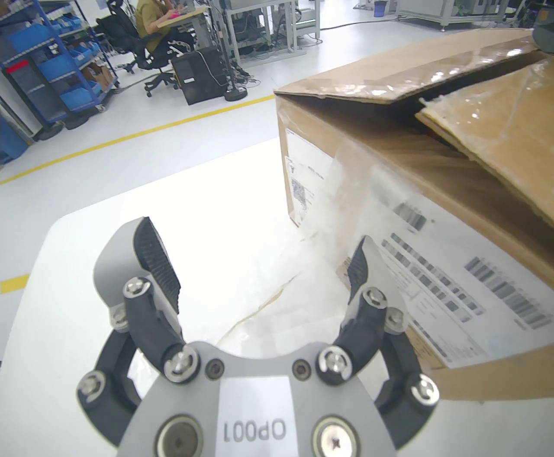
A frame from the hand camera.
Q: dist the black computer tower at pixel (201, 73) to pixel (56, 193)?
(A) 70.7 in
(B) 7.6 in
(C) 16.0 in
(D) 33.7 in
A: A
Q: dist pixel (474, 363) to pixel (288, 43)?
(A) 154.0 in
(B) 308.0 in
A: A
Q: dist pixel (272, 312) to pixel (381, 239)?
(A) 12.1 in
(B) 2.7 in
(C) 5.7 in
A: C
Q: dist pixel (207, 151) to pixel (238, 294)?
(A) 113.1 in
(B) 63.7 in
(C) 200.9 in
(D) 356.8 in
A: B
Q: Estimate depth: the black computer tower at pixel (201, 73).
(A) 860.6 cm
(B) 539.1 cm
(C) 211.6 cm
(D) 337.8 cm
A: C
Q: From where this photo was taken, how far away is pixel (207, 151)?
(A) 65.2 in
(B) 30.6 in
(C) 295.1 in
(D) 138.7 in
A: A
